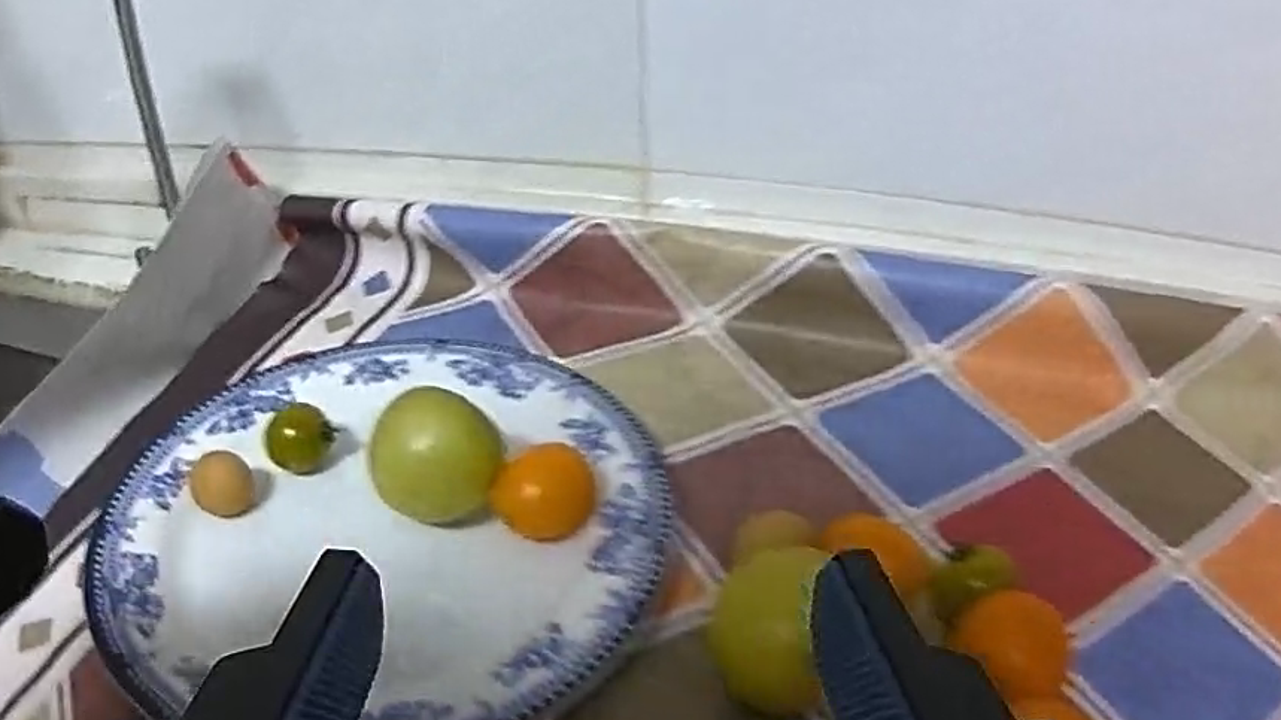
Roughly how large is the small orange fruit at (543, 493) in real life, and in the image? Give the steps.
Real size ~ 3.6 cm
Opposite edges: (510, 527), (582, 456)
Apparent size = sqrt((582 - 510)**2 + (527 - 456)**2) = 101 px
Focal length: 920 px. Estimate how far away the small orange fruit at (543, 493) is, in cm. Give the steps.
Distance = focal length * real size / apparent size = 920 * 3.6 / 101 = 32.8 cm
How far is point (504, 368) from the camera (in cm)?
40.3
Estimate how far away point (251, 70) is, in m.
0.488
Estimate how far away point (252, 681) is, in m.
0.087
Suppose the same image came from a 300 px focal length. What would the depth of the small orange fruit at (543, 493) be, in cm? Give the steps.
Distance = focal length * real size / apparent size = 300 * 3.6 / 101 = 10.7 cm
